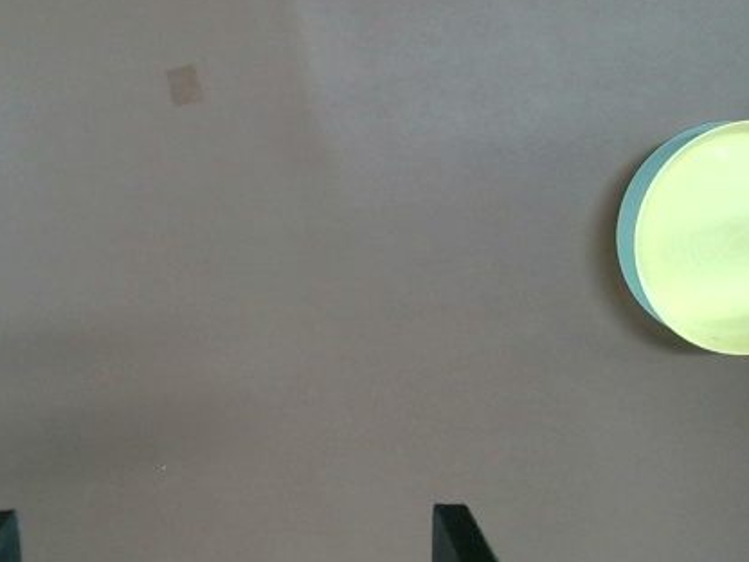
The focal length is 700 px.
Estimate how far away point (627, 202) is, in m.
0.565
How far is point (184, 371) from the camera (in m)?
0.580
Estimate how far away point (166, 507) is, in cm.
59.2
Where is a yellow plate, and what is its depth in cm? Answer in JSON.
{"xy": [733, 238], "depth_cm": 56.7}
